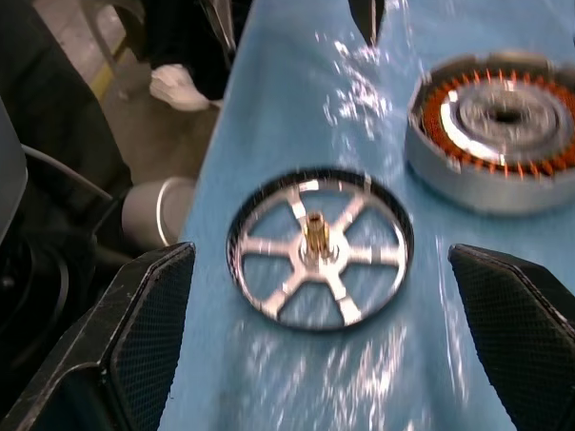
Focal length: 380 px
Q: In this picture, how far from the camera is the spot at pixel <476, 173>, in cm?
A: 16.7 cm
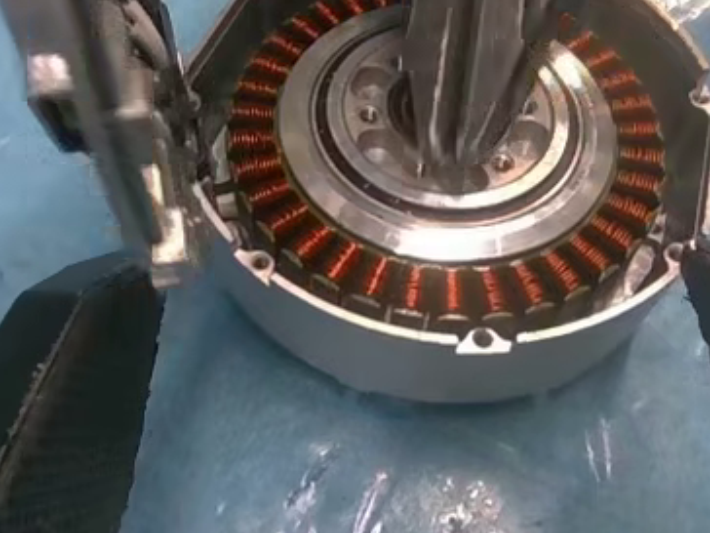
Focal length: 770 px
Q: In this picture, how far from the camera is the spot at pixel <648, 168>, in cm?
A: 13.0 cm
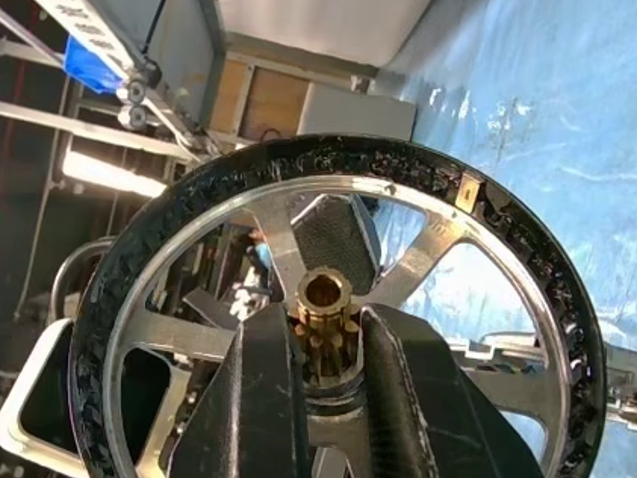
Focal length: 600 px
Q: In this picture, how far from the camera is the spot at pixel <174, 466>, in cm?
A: 6.3 cm
